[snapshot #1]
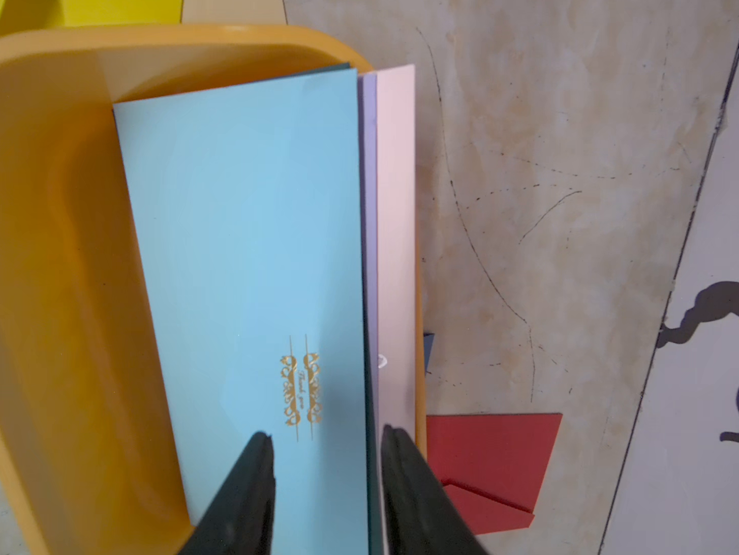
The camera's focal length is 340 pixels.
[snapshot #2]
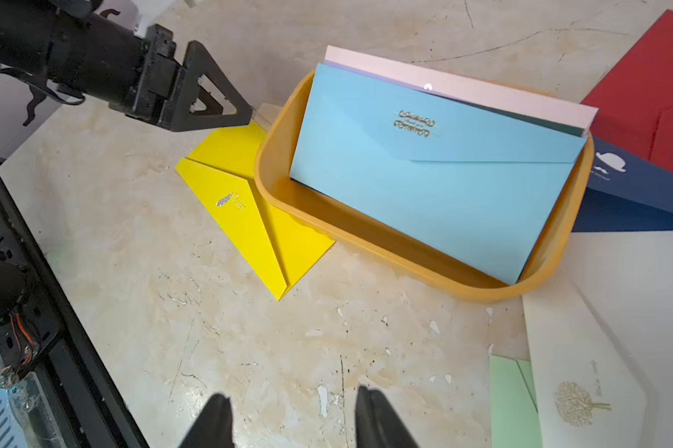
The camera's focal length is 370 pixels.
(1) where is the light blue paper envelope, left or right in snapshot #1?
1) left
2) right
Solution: 1)
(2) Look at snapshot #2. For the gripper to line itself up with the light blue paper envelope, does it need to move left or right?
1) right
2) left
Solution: 1)
